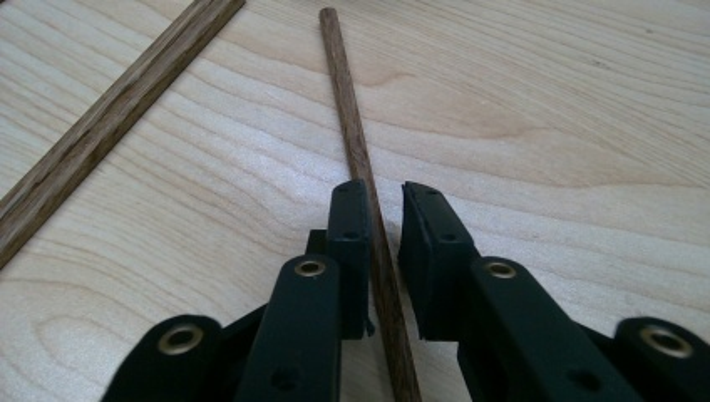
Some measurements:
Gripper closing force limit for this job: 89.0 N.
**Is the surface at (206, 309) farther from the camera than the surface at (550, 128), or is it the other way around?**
the surface at (550, 128)

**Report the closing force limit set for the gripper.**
89.0 N

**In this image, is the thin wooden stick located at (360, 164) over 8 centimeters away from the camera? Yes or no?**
yes

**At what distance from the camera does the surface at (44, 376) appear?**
9.5 centimeters

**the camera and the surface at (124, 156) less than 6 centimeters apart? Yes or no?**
no

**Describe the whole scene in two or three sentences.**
Two black gripper fingers with brass-coloured ringed holes reach in from the bottom of the view, with a thin brown stick running between them. Another piece of brown wood, with a lengthwise line along it, lies diagonally at the upper left. Everything rests on a pale surface with a visible wood grain.

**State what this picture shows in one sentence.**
A black two-fingered gripper is open around a thin brown wooden stick on a light wood-grain surface, with more brown wood at the upper left.

